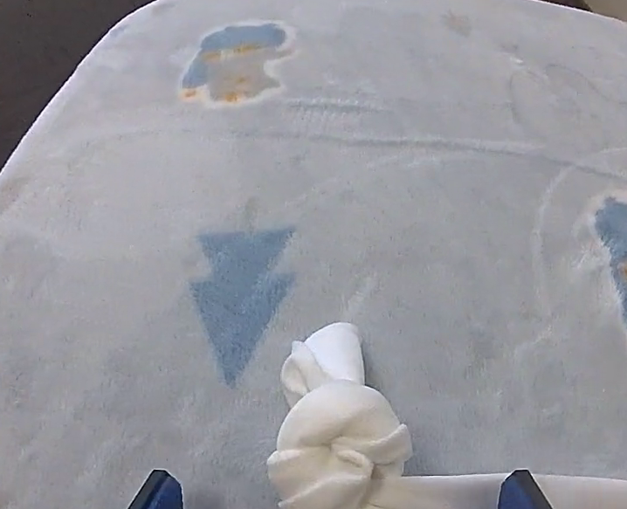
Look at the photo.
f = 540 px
Could you tell me how far apart the point at (197, 198) and the point at (422, 375) really are? Roughly is fine.
Answer: About 10 centimetres.
Of the pale-blue fleece blanket at pixel (425, 154) and the point at (116, 62), which lies nearer to the camera?
Answer: The pale-blue fleece blanket at pixel (425, 154).
How far away from the viewer does the point at (197, 198) sit? Roughly is fine.
Answer: About 19 centimetres.
Give me the depth of the point at (69, 252). Roughly is fine.
Answer: About 17 centimetres.
What's the z-distance of the knotted white tissue at pixel (338, 450) from the camera? Roughly is fine.
Answer: About 11 centimetres.
The point at (422, 375) or the point at (439, 130): which one is farther away from the camera?
Answer: The point at (439, 130).
Please give distance of the point at (116, 62) from the knotted white tissue at pixel (338, 450). Roughly is fine.
Answer: About 24 centimetres.
How far is the point at (242, 484) from where the picture was taken? Roughly is fine.
Answer: About 12 centimetres.
